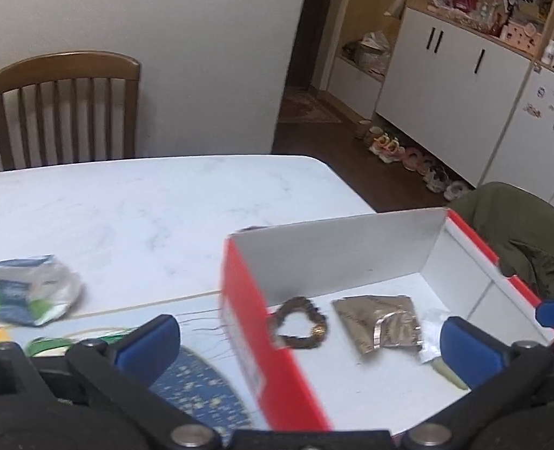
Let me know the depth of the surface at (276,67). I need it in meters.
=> 1.35 m
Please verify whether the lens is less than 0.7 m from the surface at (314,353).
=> yes
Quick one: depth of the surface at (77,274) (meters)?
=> 0.38 m
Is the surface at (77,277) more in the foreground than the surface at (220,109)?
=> yes
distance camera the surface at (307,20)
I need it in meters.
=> 2.87 m
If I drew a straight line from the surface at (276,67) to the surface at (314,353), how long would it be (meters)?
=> 1.18 m
